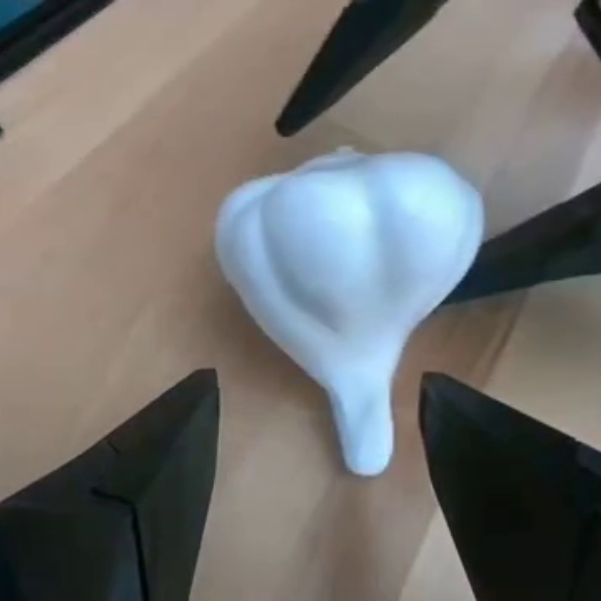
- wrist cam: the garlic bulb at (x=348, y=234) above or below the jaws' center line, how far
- 3.1 centimetres up in the wrist view.
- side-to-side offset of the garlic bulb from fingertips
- I'd say 0.4 centimetres to the right.
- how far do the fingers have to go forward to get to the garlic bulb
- The garlic bulb is 0.6 centimetres ahead.
